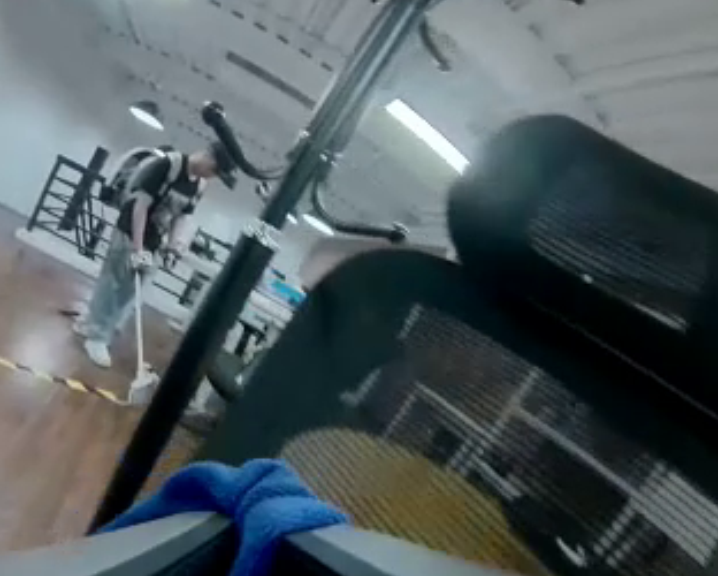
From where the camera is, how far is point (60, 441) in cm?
89.5

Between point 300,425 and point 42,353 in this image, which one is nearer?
point 300,425

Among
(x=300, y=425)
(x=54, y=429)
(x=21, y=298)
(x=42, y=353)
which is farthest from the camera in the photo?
(x=21, y=298)

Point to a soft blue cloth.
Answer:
(224, 498)

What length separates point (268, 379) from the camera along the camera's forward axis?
10.68 inches

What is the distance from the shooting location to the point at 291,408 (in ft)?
0.82

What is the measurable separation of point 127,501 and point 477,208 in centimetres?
56.9

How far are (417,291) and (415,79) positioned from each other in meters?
3.28

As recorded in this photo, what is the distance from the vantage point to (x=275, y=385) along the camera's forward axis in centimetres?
26.7

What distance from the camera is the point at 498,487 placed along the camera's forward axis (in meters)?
0.18

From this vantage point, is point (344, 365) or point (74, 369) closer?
point (344, 365)

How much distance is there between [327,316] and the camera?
0.944ft

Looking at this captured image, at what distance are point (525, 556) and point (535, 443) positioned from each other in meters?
0.06

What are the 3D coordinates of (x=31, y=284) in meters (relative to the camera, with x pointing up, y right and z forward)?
(0.113, -2.333, 1.794)

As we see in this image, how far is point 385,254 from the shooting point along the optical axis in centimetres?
30.3

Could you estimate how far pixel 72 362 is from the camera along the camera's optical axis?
4.523 feet

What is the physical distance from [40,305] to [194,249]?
4.078 ft

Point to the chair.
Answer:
[590, 427]

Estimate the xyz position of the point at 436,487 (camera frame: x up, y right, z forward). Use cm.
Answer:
(-11.3, 5.0, 18.9)
